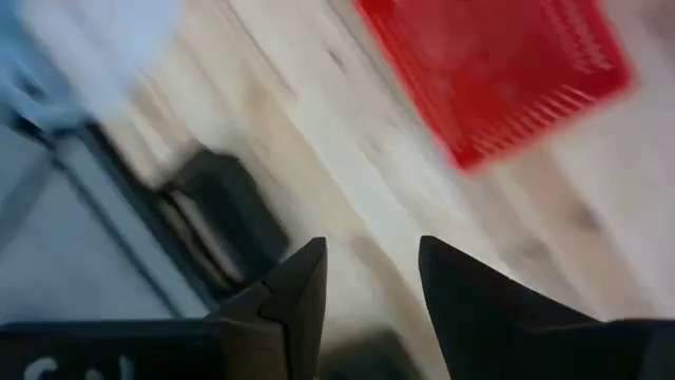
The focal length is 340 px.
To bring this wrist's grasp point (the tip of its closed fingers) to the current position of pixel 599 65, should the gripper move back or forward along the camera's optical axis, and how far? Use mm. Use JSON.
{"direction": "forward", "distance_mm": 107}

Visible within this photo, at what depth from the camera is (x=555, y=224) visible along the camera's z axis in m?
0.290

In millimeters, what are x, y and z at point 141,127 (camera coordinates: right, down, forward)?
(-238, -79, 405)

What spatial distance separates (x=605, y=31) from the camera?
0.195 m

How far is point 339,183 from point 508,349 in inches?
11.37

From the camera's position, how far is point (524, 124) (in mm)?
247

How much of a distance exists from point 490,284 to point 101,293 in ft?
2.033

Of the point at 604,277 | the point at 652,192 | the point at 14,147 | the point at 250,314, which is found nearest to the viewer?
the point at 250,314

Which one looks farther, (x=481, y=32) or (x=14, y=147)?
(x=14, y=147)

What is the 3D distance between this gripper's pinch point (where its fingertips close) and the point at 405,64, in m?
0.186

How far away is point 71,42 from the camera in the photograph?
394 millimetres

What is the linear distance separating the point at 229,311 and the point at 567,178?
299mm

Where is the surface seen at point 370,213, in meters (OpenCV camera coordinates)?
(0.030, 0.020, 0.342)

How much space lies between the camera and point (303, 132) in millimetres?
340

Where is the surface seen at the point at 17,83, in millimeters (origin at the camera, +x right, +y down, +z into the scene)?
(-340, -115, 356)

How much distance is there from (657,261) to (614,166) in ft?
0.287

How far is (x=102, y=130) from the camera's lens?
16.83 inches

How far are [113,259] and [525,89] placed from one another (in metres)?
0.556

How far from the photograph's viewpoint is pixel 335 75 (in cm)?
31.3

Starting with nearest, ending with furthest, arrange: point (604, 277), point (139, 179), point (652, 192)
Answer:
point (652, 192) < point (604, 277) < point (139, 179)

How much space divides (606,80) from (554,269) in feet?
0.550

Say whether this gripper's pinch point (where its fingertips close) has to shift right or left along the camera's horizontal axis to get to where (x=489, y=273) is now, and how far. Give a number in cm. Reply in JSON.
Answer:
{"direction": "right", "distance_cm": 2.4}

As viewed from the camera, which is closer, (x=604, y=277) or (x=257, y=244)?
(x=604, y=277)

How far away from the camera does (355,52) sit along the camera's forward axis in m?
0.301

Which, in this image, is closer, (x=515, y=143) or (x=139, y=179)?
(x=515, y=143)

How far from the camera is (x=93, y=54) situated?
389 mm

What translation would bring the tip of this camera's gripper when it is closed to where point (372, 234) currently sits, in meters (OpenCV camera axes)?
(0.023, 0.023, 0.238)
